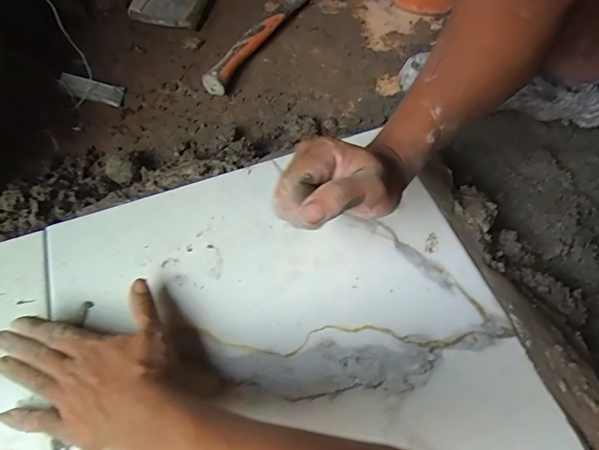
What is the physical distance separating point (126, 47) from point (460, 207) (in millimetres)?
573

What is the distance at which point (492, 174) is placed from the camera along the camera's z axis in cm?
52.3

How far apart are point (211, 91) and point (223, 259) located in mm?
316

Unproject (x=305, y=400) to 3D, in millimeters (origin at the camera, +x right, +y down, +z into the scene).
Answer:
(5, 148, 330)

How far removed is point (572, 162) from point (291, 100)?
1.290ft

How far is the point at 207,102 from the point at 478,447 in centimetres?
54.6

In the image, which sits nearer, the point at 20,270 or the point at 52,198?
the point at 20,270

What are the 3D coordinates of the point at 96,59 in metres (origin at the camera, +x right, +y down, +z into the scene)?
(-0.308, -0.252, 0.597)

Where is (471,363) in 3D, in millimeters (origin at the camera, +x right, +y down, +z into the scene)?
(149, 120, 340)

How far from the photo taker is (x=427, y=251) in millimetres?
394

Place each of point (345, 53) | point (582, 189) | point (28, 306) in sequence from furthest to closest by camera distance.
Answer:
point (345, 53) > point (582, 189) > point (28, 306)

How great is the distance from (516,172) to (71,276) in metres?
0.536

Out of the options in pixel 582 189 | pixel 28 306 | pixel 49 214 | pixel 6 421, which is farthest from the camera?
pixel 582 189

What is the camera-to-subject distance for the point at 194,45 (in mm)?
659

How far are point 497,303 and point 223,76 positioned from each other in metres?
0.473

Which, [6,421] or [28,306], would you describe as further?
[28,306]

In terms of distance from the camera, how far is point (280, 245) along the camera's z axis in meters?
0.401

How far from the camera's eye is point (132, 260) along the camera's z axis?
39.6 centimetres

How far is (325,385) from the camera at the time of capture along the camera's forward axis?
33.5 cm

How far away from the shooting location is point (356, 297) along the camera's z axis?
37.2 cm

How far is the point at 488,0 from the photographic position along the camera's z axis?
12.91 inches

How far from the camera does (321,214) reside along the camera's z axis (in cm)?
25.7

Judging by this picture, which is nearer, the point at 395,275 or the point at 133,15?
the point at 395,275
